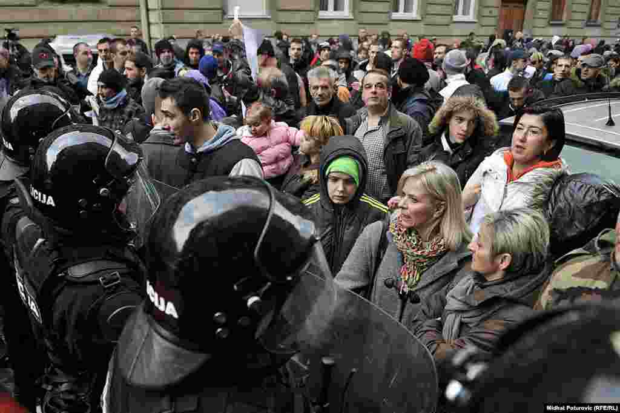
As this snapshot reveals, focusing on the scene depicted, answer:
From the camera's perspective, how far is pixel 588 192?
270cm

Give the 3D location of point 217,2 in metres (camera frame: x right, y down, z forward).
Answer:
(-2.89, -6.36, 15.78)

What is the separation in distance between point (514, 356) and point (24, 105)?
2.66 metres

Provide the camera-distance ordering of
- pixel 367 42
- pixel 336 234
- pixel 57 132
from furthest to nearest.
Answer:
pixel 367 42 → pixel 336 234 → pixel 57 132

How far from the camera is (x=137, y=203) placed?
2260mm

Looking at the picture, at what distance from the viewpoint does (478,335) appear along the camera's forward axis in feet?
5.84

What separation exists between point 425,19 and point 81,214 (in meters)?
20.2

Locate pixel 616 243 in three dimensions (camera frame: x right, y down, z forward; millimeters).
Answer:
(1184, 144, 1961)

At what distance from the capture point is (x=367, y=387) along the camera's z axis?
1.43m

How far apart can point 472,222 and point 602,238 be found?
1.17 metres

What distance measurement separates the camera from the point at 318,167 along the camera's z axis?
320 centimetres

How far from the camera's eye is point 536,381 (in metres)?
0.62

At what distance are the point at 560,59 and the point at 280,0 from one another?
39.2 ft

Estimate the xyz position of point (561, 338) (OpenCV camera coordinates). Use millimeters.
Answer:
(314, 165, 632)

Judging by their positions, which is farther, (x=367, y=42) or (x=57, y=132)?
(x=367, y=42)

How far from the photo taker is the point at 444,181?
7.89ft

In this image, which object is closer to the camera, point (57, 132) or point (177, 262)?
point (177, 262)

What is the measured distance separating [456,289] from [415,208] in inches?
18.4

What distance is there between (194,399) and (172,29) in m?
15.9

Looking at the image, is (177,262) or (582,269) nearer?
(177,262)

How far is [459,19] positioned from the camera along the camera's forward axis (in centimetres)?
2095

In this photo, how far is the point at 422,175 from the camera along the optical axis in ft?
7.98

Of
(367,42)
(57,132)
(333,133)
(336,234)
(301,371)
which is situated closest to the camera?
(301,371)
